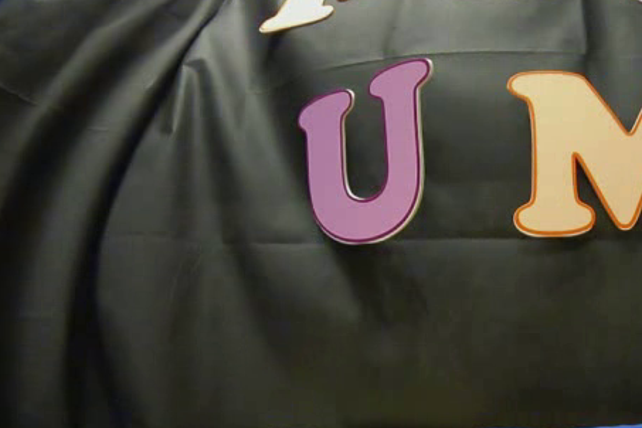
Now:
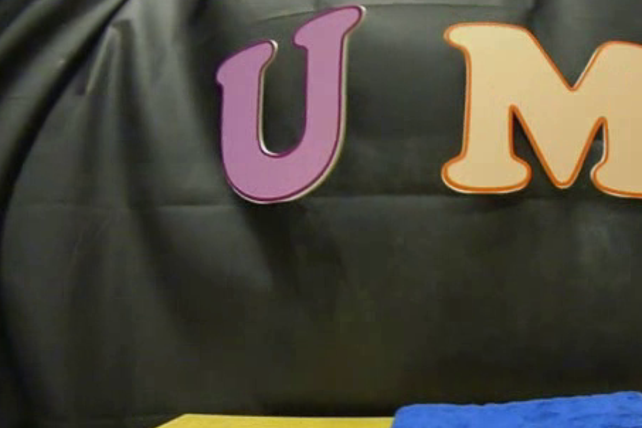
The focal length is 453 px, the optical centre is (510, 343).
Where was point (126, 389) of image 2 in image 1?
[217, 407]
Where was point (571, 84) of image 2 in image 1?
[628, 128]
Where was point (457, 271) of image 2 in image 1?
[531, 307]
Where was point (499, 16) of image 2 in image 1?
[556, 63]
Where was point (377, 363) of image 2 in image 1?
[457, 391]
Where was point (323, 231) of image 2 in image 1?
[407, 271]
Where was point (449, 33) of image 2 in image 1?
[512, 82]
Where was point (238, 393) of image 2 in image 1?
[327, 415]
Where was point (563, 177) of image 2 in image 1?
[625, 220]
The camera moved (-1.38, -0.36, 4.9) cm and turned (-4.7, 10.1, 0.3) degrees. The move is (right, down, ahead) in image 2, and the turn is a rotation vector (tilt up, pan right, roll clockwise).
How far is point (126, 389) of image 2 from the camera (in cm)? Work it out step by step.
Same point in image 1: (217, 407)
Lens distortion: too large to triangulate
Estimated depth ≈ 50.0 cm
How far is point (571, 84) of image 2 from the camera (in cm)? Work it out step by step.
Same point in image 1: (628, 128)
Lens distortion: too large to triangulate
Estimated depth ≈ 54.1 cm
